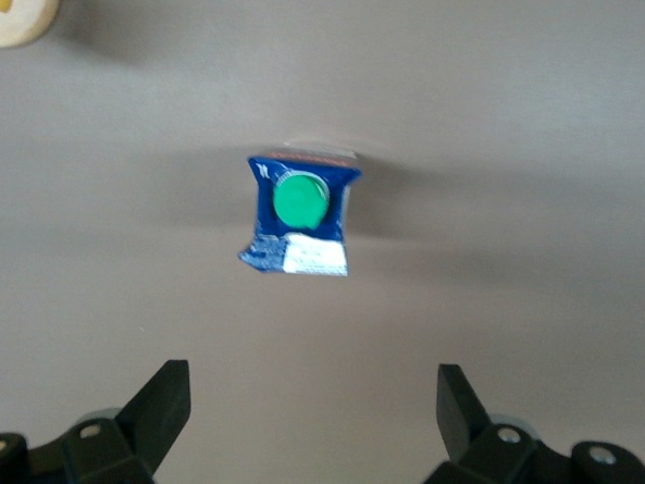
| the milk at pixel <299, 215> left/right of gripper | left |
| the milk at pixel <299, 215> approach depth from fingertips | 3.7 inches |
